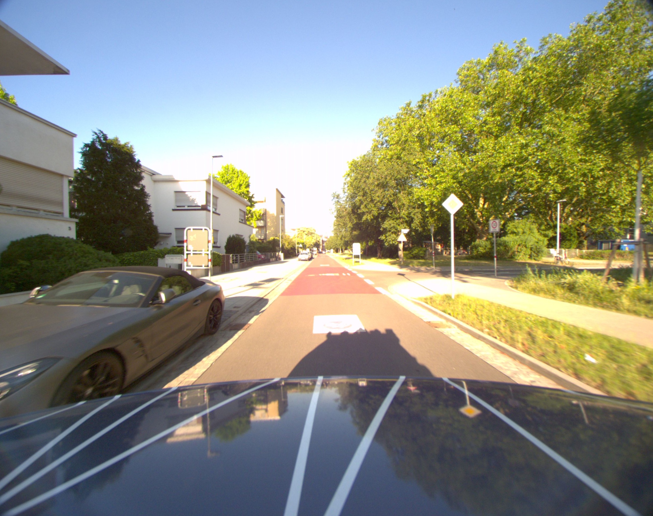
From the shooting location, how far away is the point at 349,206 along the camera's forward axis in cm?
2620

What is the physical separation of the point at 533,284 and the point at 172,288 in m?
10.6

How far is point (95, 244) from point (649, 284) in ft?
70.5

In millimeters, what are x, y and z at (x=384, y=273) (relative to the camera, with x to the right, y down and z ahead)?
(3588, 945, 15140)

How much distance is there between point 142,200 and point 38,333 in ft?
49.6

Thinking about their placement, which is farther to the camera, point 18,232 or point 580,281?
point 18,232

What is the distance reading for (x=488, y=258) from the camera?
2447 cm

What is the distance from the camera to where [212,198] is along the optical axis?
69.8ft

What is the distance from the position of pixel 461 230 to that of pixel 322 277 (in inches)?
1703

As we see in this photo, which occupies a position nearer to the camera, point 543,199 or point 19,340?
point 19,340

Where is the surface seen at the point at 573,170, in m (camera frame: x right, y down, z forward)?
(16.42, -5.84, 16.46)

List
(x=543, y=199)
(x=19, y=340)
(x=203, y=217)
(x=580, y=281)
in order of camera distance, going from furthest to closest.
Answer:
(x=543, y=199) → (x=203, y=217) → (x=580, y=281) → (x=19, y=340)

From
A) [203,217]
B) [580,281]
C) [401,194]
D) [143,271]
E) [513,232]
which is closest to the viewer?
[580,281]

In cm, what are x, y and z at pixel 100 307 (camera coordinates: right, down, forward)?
(-360, 79, 379)

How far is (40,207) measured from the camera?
815cm

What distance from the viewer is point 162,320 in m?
3.17

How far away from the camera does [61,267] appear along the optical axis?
6910mm

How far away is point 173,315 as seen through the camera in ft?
11.4

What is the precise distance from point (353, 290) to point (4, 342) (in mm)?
8191

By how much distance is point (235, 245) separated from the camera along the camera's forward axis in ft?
68.9

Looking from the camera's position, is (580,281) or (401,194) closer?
(580,281)

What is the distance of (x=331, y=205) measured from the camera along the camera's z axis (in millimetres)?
27578

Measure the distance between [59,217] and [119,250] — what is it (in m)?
4.77
